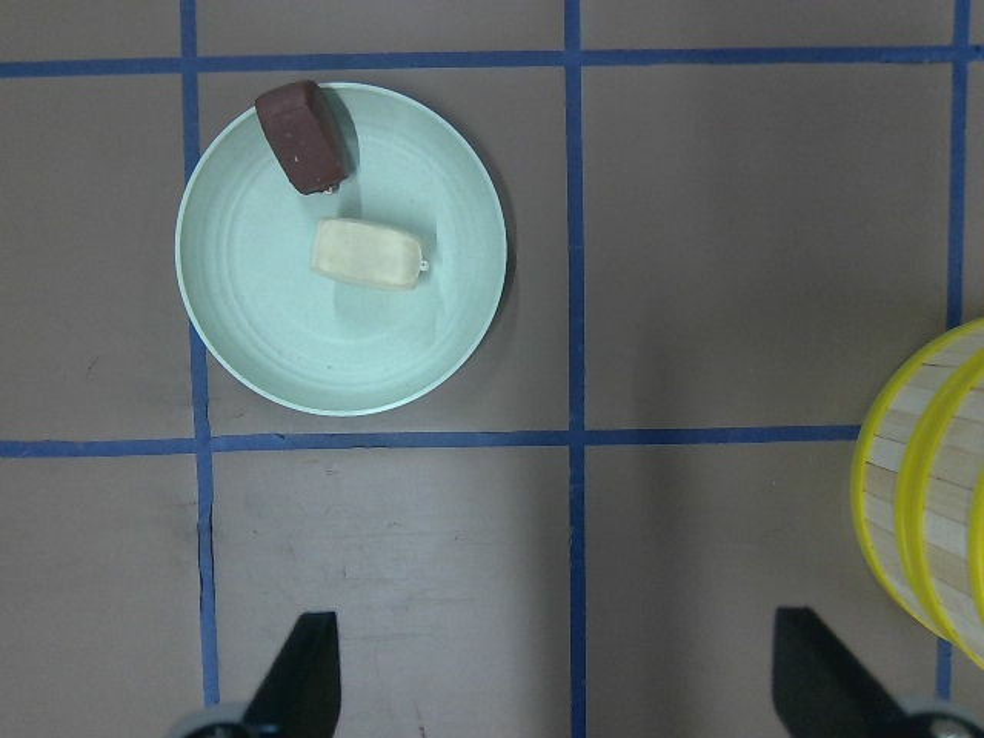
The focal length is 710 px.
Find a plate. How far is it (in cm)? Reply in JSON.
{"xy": [355, 346], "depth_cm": 45.4}
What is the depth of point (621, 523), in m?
0.46
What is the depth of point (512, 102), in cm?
44.8
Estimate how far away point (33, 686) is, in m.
0.47
